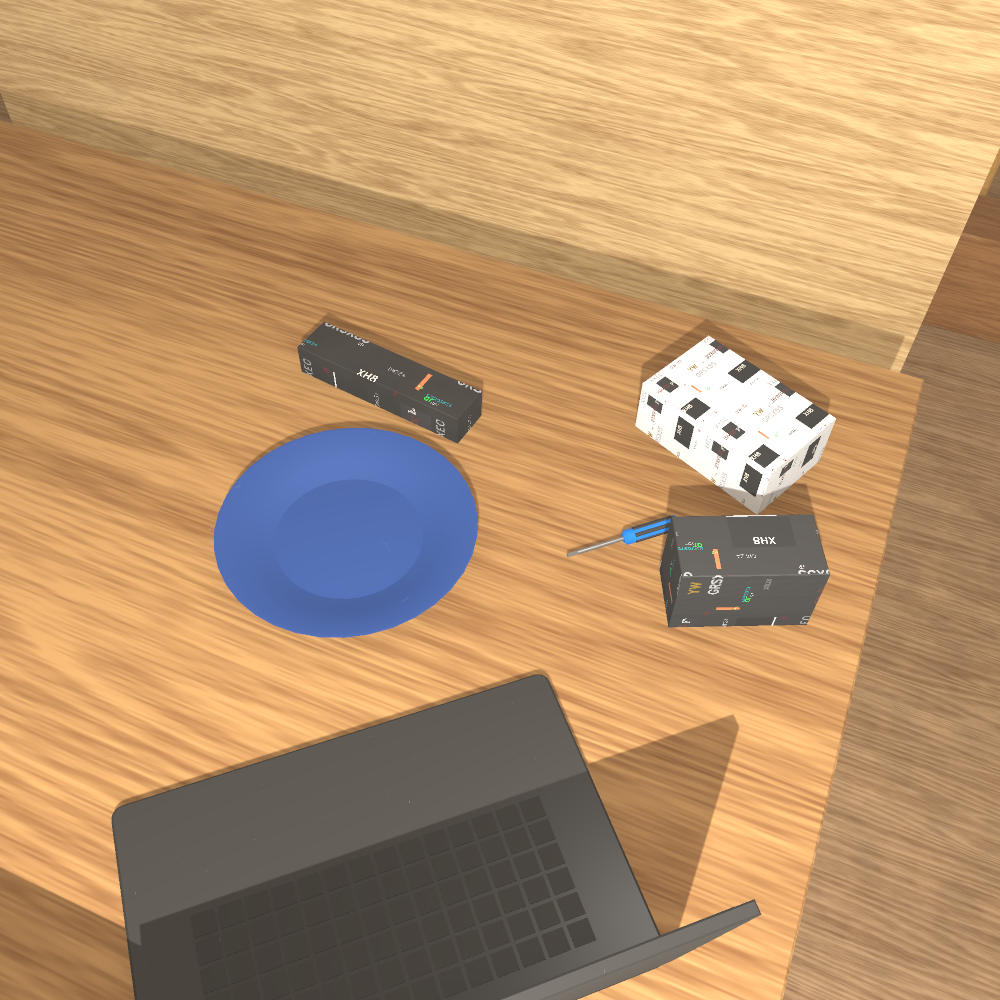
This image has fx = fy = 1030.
**Measure the box near [742, 570] to the screwdriver near [633, 534], straight line. (in mm) Leave out the unit.**
129

**How far back from the lens is the point at [325, 860]? (in mm) Leave out the unit.**
749

**Of the point at [500, 23] and the point at [278, 794], which lies nearer to the camera?**
point at [278, 794]

